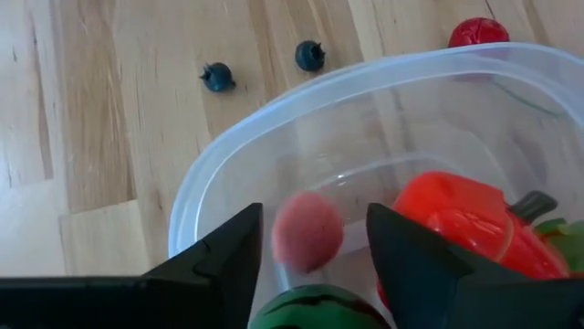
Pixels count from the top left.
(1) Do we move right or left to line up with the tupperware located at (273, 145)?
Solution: left
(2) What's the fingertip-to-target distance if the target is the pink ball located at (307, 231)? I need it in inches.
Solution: 0.8 in
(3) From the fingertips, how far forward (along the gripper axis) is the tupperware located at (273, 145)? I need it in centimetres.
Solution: 4.4 cm
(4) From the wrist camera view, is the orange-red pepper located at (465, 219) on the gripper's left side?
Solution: no
